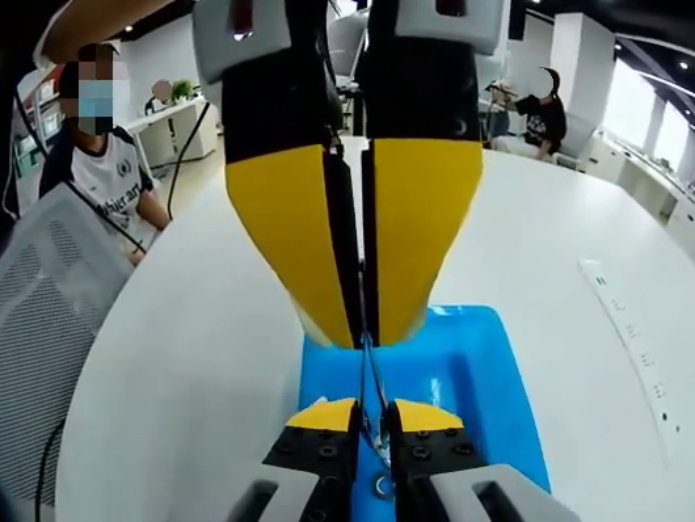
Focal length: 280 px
1. Tell me the distance from the viewpoint to the washer located at (384, 487). In inches, please. Use a full sentence.
By my estimate, the washer located at (384, 487) is 4.8 in from the camera.
2. Depth of the blue container located at (480, 375) from the viewer (inches)? Use a full sentence.
The distance from the camera to the blue container located at (480, 375) is 6.3 in.
3. I'd like the distance from the camera to the spot at (517, 438). In inches, please. Use a full sentence.
Seen from the camera, the spot at (517, 438) lies at a depth of 4.2 in.
